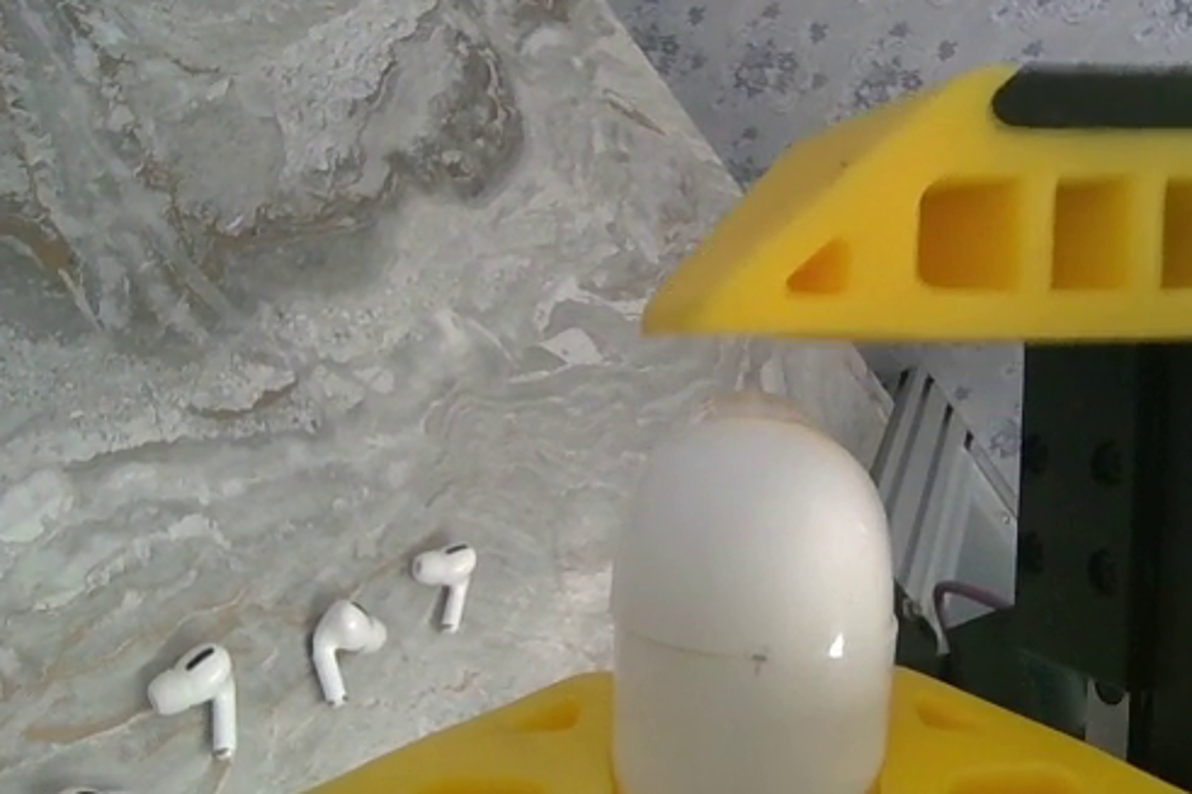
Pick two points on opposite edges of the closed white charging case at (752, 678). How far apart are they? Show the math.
True size ≈ 2.0 cm
Endpoints: (615, 678), (892, 678)
Apparent size = 892 - 615 = 277 px
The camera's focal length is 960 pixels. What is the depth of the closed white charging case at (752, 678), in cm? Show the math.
Distance = focal length × true size / apparent size = 960 × 2.0 / 277 = 6.9 cm
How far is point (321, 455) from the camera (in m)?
0.340
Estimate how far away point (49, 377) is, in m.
0.282
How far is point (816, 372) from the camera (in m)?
0.634
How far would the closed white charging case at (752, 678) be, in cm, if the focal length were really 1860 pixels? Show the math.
Distance = focal length × true size / apparent size = 1860 × 2.0 / 277 = 13.4 cm
